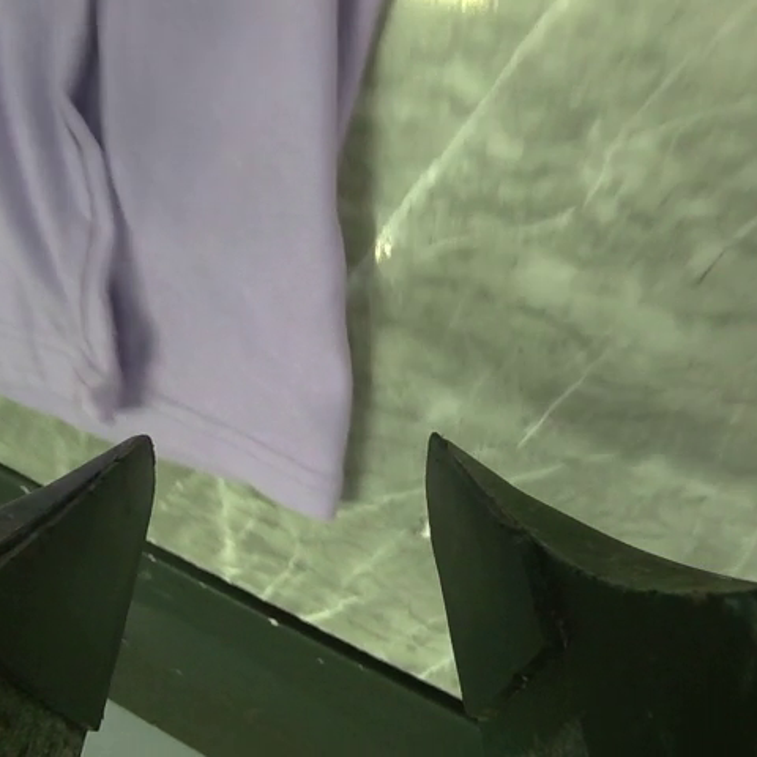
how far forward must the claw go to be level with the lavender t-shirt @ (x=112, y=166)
0.121 metres or so.
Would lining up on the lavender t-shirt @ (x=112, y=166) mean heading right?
No
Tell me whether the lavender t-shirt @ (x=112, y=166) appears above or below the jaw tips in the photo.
In the photo, the lavender t-shirt @ (x=112, y=166) is above the jaw tips.
